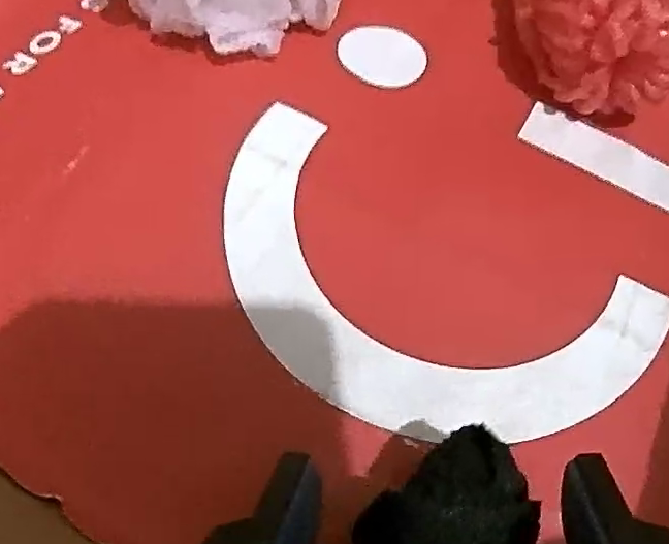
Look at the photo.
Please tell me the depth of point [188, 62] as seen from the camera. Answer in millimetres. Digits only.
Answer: 207
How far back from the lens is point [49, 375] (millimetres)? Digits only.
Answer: 149
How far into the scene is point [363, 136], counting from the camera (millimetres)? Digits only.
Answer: 193
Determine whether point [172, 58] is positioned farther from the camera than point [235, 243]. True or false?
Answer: True.
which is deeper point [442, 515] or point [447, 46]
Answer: point [447, 46]
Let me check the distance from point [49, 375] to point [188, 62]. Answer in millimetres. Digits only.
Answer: 114
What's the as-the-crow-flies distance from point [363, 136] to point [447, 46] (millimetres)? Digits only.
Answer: 57
